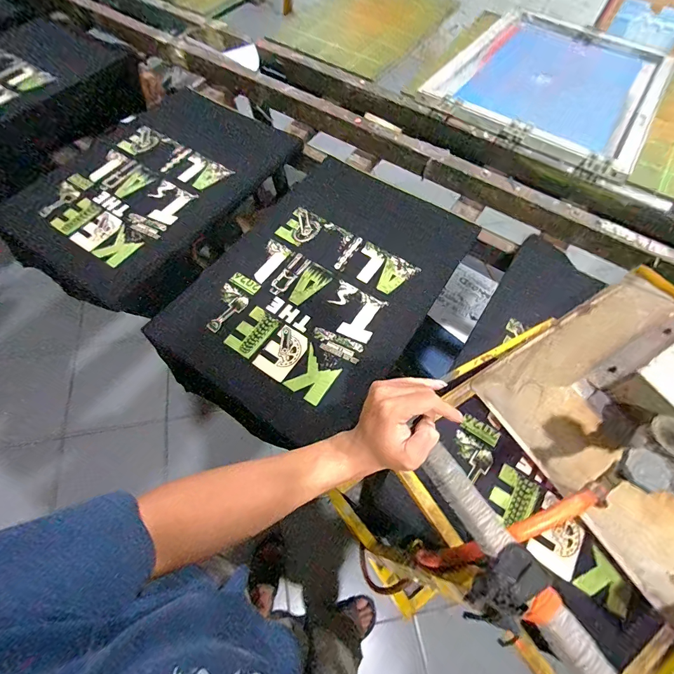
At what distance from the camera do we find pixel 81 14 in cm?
102.9

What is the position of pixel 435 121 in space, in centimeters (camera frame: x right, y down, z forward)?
(24.0, -53.1, 90.6)

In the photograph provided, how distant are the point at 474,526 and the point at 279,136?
36.18 inches

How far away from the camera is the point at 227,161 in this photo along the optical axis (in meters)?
0.87

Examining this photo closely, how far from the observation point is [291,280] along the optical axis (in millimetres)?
711

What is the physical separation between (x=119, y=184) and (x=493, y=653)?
1.59 meters

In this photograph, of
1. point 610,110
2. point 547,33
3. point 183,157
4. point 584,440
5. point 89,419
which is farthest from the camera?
point 89,419

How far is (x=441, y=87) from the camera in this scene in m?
0.95

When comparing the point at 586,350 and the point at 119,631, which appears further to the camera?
the point at 586,350

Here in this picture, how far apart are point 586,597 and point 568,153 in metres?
0.84

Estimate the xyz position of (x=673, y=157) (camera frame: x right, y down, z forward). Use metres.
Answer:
(0.837, -0.450, 0.943)

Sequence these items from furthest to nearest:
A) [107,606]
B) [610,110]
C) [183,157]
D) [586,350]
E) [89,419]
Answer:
[89,419] → [610,110] → [183,157] → [586,350] → [107,606]

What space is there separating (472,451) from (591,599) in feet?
0.75

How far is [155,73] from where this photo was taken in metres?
1.13

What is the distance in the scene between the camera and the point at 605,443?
1.583 feet

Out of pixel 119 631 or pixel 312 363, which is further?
pixel 312 363

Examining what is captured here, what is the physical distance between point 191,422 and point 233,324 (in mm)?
982

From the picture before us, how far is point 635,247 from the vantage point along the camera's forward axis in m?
0.74

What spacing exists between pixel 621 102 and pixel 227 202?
3.636 ft

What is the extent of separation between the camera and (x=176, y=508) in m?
0.36

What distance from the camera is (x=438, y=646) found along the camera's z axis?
1.15 m

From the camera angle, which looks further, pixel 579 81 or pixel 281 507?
pixel 579 81

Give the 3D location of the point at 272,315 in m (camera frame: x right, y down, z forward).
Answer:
(-0.122, -0.040, 0.670)
